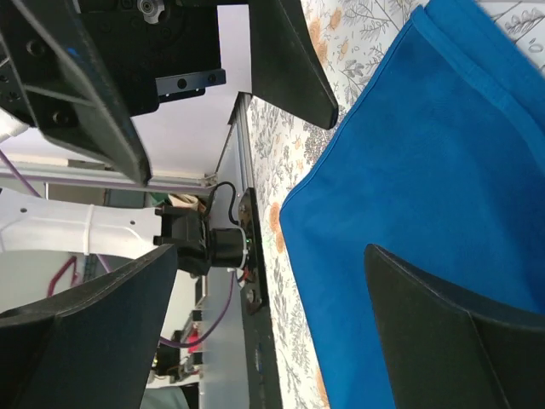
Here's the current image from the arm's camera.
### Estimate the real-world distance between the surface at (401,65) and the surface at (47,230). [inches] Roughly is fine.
The 3D distance between the surface at (401,65) and the surface at (47,230) comes to 16 in.

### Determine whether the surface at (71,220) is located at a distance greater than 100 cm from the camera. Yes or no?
no

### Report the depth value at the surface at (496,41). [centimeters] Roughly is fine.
The camera is separated from the surface at (496,41) by 17 cm.

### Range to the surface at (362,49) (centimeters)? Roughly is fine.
Looking through the camera, the surface at (362,49) is about 29 cm away.

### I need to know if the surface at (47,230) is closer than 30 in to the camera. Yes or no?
yes

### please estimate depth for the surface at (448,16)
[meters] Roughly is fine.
From the viewpoint of this photo, the surface at (448,16) is 0.20 m away.

